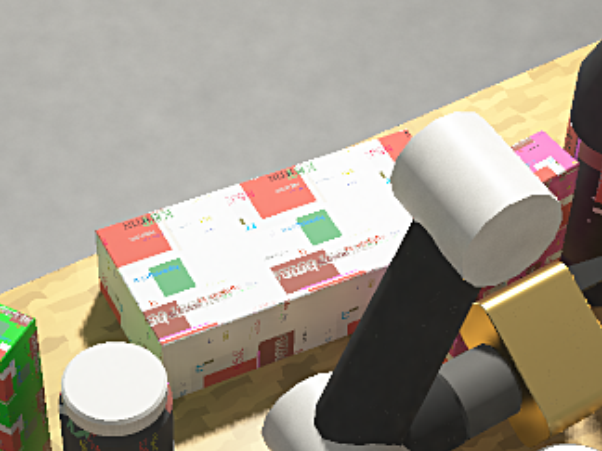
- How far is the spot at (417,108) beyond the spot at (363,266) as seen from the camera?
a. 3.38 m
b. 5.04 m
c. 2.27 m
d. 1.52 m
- d.
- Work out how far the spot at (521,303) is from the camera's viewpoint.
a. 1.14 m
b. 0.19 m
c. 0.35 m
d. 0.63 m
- a.
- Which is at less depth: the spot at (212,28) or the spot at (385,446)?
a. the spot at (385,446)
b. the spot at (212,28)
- a.
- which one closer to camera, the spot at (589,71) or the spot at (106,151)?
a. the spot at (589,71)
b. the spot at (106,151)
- a.
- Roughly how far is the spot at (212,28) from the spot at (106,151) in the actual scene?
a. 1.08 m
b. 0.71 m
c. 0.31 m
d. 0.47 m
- c.
